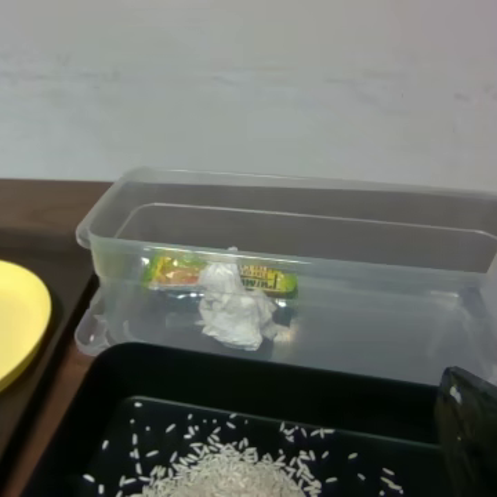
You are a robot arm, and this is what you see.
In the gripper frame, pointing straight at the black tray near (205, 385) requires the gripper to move down.
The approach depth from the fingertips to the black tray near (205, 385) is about 0.150 meters.
